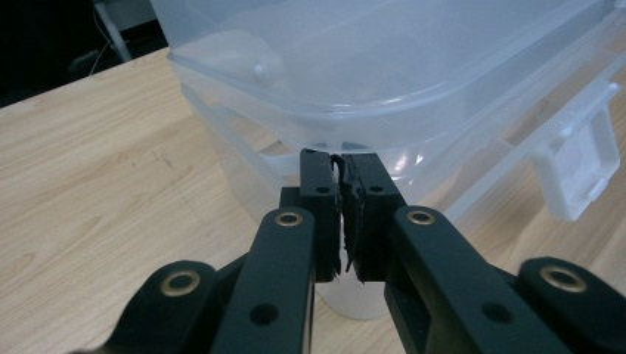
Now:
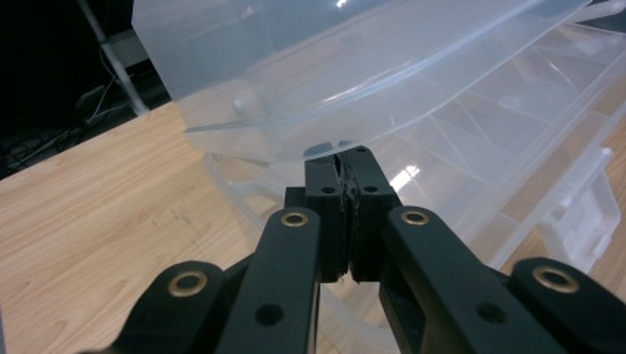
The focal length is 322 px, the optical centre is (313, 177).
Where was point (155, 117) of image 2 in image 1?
[143, 64]
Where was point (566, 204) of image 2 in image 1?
[566, 133]
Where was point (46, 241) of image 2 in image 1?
[19, 177]
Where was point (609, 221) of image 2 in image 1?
[606, 168]
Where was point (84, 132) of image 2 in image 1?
hidden
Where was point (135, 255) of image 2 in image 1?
[111, 194]
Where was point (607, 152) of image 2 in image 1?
[614, 87]
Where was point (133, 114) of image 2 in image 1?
hidden
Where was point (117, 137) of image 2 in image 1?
[101, 82]
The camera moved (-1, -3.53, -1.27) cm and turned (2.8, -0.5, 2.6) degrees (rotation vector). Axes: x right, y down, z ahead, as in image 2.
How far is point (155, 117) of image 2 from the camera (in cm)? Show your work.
In image 1: (143, 64)
Lens distortion: small
With the camera's turn undone = (143, 64) rotated by (-2.8, 0.5, -2.6) degrees = (145, 89)
Disparity in y = 89 − 117 = -28 px
Pixels from centre = 89 − 177 = -88 px
Depth = (focal length × move down − pixels from centre × move ahead) ÷ disparity = (322 × (-3.53) − (-88) × (-1.27)) ÷ (-28) = (-1136.66 − 111.76) ÷ (-28) = -1248.42 ÷ (-28) = 44.6 cm
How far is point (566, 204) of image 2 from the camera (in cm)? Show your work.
In image 1: (566, 133)
Lens distortion: small
With the camera's turn undone = (566, 133) rotated by (-2.8, 0.5, -2.6) degrees = (567, 137)
Disparity in y = 137 − 204 = -67 px
Pixels from centre = 137 − 177 = -40 px
Depth = (focal length × move down − pixels from centre × move ahead) ÷ disparity = (322 × (-3.53) − (-40) × (-1.27)) ÷ (-67) = (-1136.66 − 50.8) ÷ (-67) = -1187.46 ÷ (-67) = 17.7 cm
